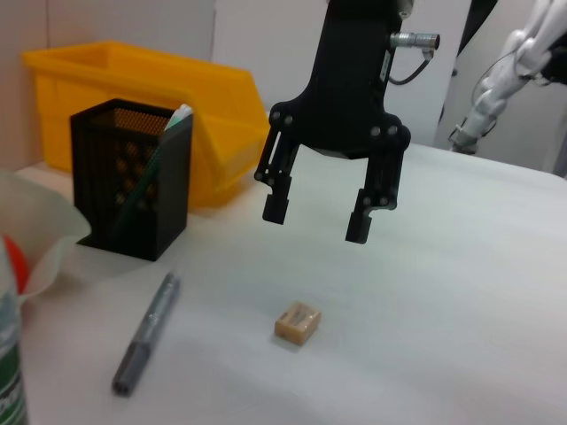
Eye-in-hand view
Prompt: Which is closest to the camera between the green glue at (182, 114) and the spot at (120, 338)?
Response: The spot at (120, 338).

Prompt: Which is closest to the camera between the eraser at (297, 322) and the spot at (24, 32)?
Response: The eraser at (297, 322).

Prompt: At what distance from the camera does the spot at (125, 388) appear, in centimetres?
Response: 30.7cm.

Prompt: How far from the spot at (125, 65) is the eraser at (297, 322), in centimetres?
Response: 41.0cm.

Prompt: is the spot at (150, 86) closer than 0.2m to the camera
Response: No.

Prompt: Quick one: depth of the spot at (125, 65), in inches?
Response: 25.1in.

